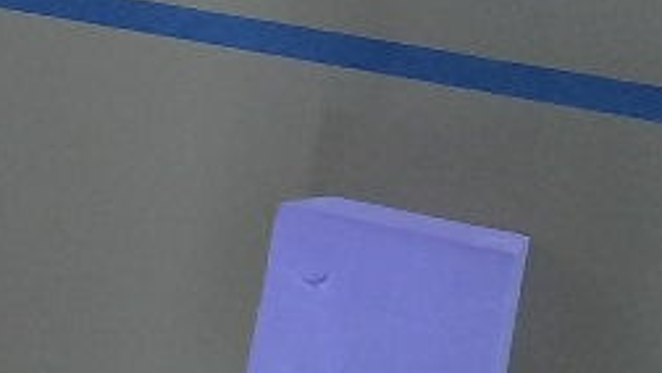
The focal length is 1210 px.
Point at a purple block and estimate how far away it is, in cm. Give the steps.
Location: (379, 355)
Edges: (258, 321), (506, 367)
Span in pixels = √((506 − 258)² + (367 − 321)²) = 252 px
True span ≈ 6.2 cm
Distance = focal length × true span ÷ span in pixels = 1210 × 6.2 ÷ 252 = 29.8 cm
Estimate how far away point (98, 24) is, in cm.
37.7
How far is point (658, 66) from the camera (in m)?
0.345
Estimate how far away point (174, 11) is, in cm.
37.3
